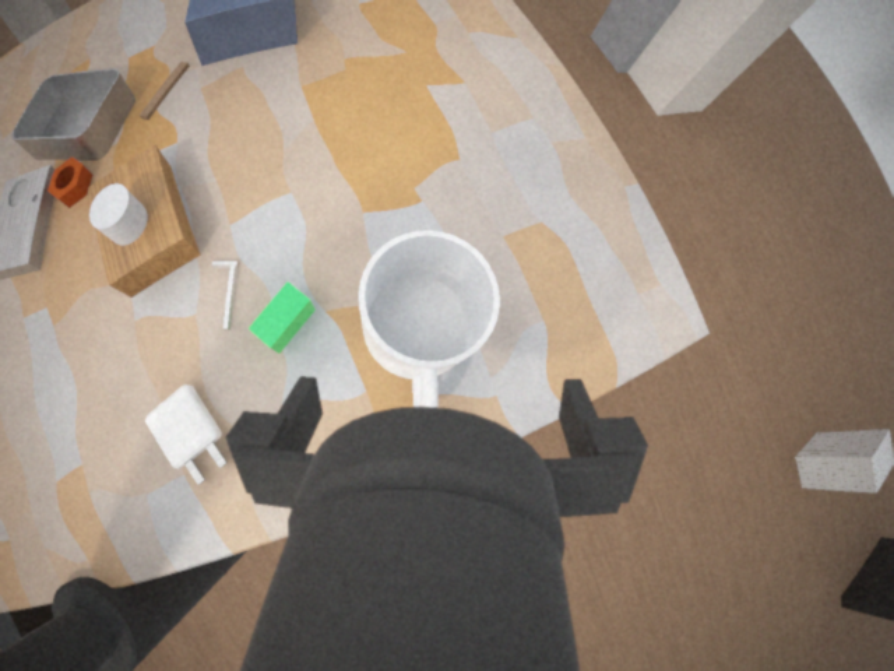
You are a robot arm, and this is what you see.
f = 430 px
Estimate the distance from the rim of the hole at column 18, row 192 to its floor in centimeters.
0.5 centimeters.
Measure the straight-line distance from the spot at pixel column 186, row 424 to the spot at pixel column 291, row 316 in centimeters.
10.7 centimeters.
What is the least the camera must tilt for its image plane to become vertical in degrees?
76 degrees.
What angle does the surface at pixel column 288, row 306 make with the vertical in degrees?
90 degrees.
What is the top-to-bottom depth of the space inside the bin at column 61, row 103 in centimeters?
4.0 centimeters.
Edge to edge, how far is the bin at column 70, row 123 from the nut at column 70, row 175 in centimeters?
0.7 centimeters.
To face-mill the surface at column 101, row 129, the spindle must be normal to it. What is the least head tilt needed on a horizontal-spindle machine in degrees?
0 degrees.
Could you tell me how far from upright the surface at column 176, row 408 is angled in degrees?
90 degrees.
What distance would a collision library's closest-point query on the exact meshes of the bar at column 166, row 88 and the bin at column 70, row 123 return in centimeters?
2.1 centimeters.
